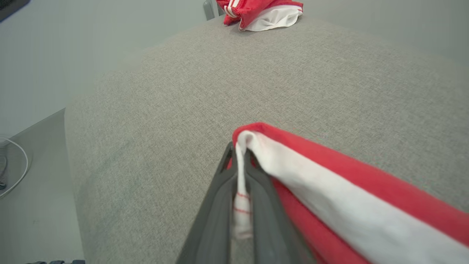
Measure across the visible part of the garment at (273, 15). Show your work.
True size: about 14.0 cm
Edge pixels: (225, 15), (300, 15)
Size in pixels = 300 - 225 = 75 px
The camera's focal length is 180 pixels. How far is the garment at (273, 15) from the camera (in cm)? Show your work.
Distance from the camera = focal length * true size / size in pixels = 180 * 14.0 / 75 = 33.6 cm
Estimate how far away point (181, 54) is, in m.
0.32
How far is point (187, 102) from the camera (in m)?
0.23
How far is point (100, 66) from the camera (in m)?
0.76
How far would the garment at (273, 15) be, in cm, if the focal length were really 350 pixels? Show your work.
Distance from the camera = focal length * true size / size in pixels = 350 * 14.0 / 75 = 65.3 cm
